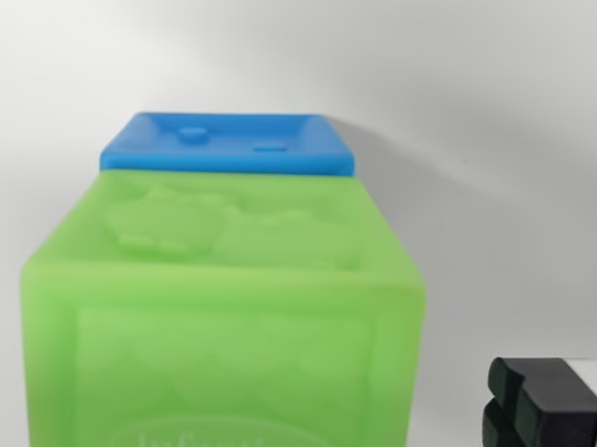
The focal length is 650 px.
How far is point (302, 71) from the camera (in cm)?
18.4
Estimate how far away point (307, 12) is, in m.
0.18
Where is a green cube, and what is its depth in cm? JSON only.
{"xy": [223, 320], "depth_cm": 8.9}
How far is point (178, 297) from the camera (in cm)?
8.8
